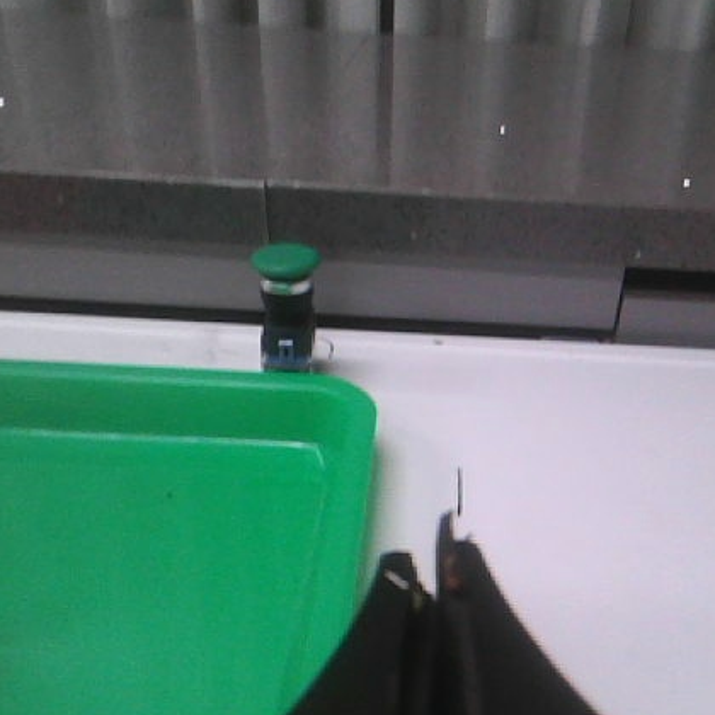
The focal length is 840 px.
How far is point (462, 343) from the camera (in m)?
0.549
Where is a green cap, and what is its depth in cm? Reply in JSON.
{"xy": [280, 263], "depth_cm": 46.0}
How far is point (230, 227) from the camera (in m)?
0.519
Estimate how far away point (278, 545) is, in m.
0.368
